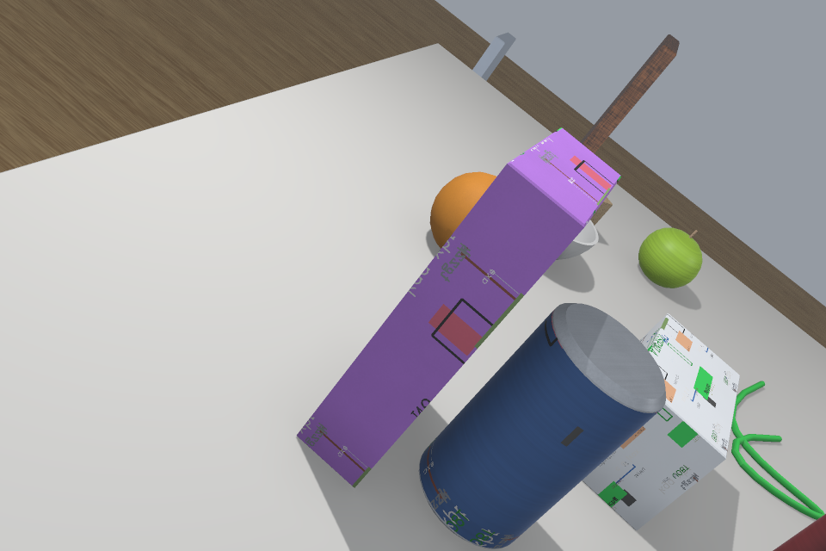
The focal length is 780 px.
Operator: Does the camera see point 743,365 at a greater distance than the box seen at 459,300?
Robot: yes
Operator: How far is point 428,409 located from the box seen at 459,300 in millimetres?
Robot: about 150 millimeters
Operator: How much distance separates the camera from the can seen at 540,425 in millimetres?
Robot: about 351 millimeters
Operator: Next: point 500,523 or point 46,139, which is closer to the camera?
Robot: point 500,523
